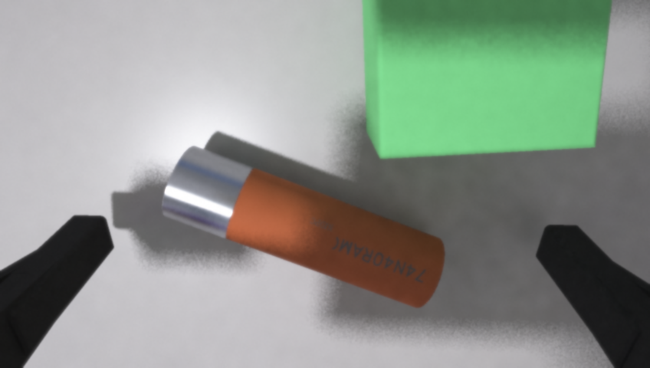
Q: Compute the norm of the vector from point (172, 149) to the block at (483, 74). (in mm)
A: About 77 mm.
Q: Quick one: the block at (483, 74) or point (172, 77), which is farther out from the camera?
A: It would be point (172, 77).
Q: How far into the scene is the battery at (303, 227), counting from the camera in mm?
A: Its depth is about 89 mm.
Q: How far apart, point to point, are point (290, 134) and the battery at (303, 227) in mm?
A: Close to 26 mm.
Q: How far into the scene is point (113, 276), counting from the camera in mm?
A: 113 mm.
